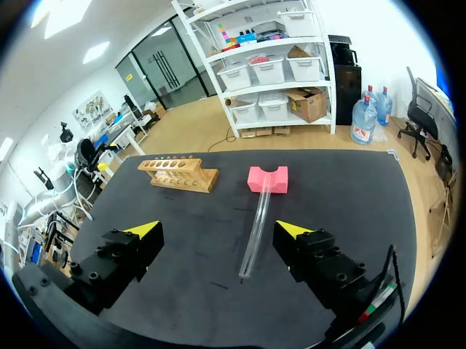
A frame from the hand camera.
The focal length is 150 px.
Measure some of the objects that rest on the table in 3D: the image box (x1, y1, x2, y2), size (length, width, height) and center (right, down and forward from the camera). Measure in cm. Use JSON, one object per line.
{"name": "pink foam block", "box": [248, 167, 288, 193], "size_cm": [7.9, 3.9, 4.1], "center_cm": [7.5, 1.5, 31.8]}

